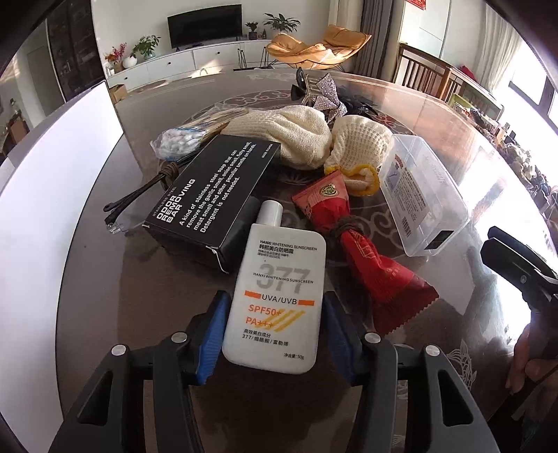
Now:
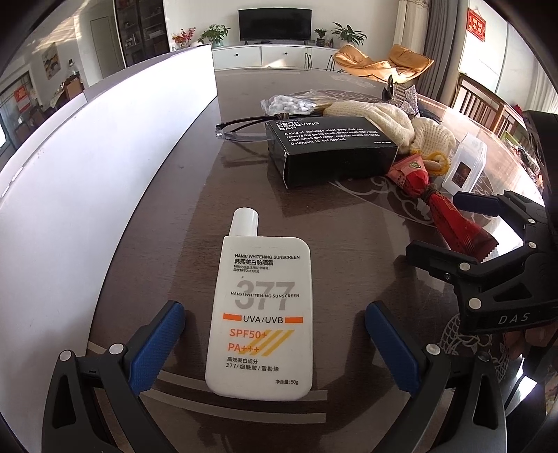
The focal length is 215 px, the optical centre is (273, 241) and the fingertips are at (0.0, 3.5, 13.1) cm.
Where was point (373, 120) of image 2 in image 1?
[273, 135]
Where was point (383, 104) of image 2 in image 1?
[289, 108]
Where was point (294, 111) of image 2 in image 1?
[180, 148]
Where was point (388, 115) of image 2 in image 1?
[294, 122]
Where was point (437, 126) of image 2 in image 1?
[367, 125]
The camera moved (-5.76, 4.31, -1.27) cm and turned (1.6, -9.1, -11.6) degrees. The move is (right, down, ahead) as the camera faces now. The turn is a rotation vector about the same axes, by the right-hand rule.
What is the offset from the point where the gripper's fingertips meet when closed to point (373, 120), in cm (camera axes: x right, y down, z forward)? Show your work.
Same point in image 1: (273, 135)
Lens distortion: too large to triangulate
Depth by eye ≈ 17.4 cm
Right of the camera ≈ 10.0 cm
Down from the camera ≈ -12.2 cm
From the fingertips = (right, down, depth) - fingertips = (10.0, -12.2, 17.4) - (0.0, 3.5, 13.1) = (10.0, -15.7, 4.3) cm
Is that point where the fingertips would close? no
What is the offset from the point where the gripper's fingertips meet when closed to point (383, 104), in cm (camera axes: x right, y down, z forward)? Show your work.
Same point in image 1: (289, 108)
Lens distortion: too large to triangulate
Depth by eye ≈ 18.2 cm
Right of the camera ≈ 12.3 cm
Down from the camera ≈ -15.4 cm
From the fingertips = (right, down, depth) - fingertips = (12.3, -15.4, 18.2) - (0.0, 3.5, 13.1) = (12.3, -18.9, 5.1) cm
Is that point where the fingertips would close? no
